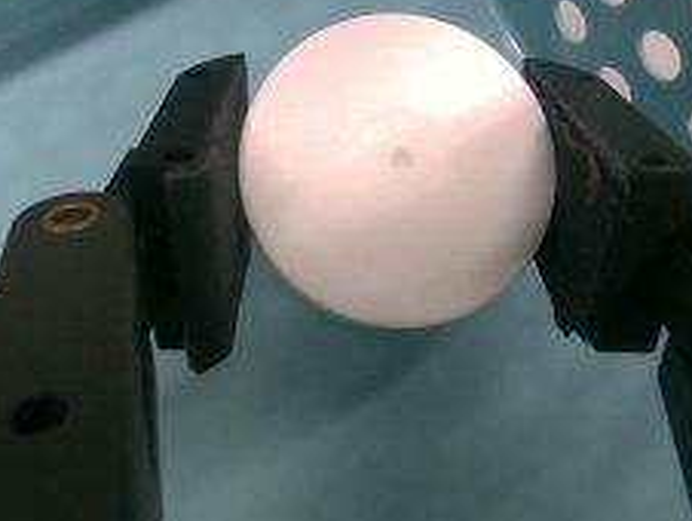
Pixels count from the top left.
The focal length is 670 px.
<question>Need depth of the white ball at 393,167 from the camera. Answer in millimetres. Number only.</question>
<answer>83</answer>
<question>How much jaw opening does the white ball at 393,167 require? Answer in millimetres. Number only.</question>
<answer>41</answer>
